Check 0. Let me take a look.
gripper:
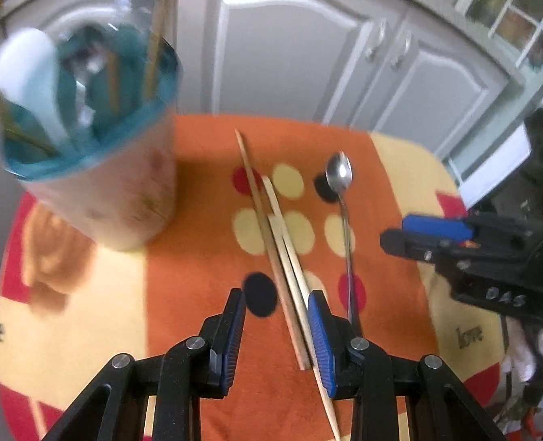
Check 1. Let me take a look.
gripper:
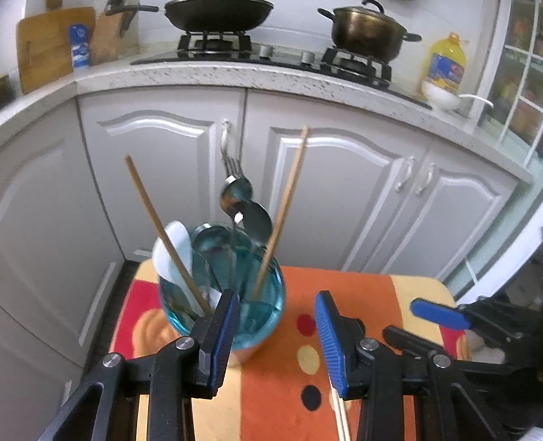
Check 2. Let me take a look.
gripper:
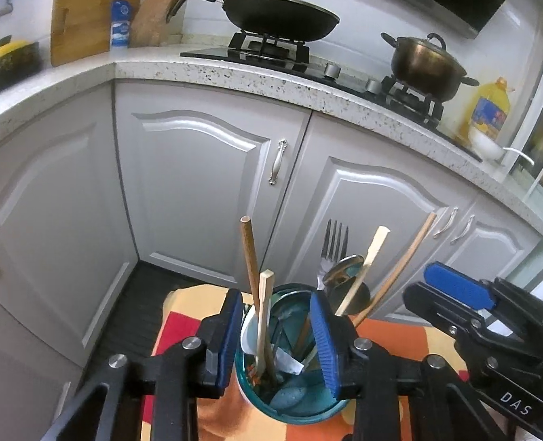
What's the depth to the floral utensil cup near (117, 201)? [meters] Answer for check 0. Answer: Estimated at 0.118 meters.
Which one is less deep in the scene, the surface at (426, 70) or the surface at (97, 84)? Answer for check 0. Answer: The closer one is the surface at (97, 84).
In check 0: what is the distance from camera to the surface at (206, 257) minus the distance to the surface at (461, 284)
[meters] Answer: Just about 0.101 meters.
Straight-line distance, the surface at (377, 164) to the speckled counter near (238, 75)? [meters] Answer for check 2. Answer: That's roughly 0.323 meters.
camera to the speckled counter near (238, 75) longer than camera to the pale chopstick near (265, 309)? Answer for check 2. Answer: yes
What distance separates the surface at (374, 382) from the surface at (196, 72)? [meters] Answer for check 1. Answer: That's roughly 0.521 meters.
